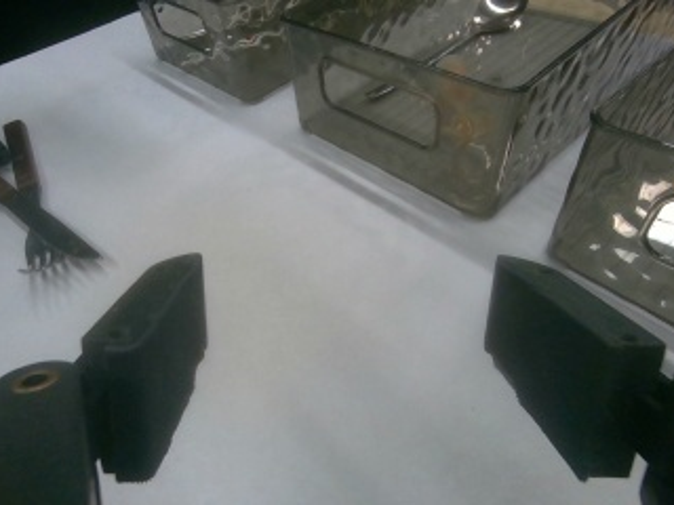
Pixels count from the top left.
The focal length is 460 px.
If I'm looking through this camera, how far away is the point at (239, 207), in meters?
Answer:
roughly 0.271 m
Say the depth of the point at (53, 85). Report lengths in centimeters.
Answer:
roughly 39.7 cm
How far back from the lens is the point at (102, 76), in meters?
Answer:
roughly 0.400 m
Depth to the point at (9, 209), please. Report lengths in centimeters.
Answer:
roughly 27.6 cm
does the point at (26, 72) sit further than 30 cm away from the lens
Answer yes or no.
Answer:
yes
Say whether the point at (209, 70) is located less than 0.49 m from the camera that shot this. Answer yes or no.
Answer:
yes
